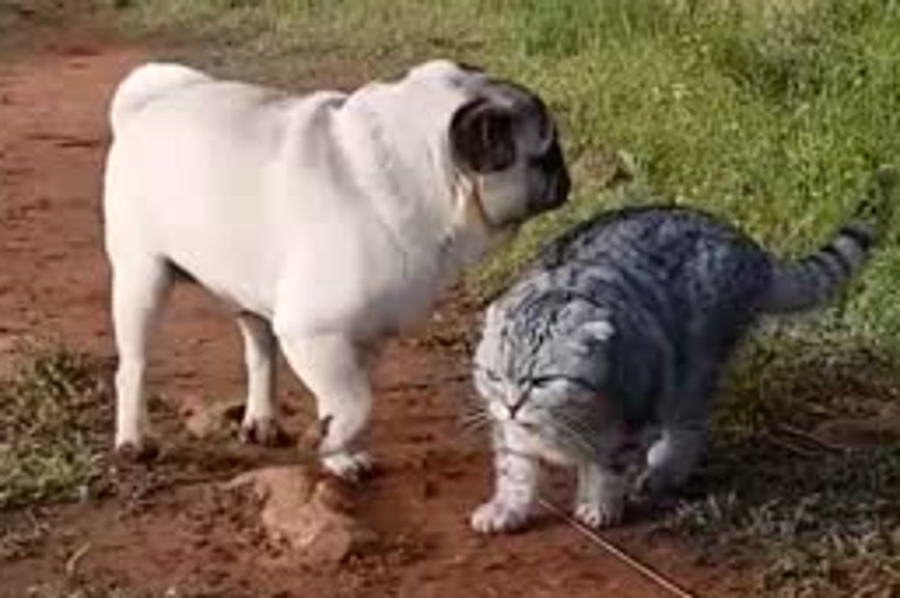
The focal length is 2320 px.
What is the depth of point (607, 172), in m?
7.926
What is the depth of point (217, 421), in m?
5.762
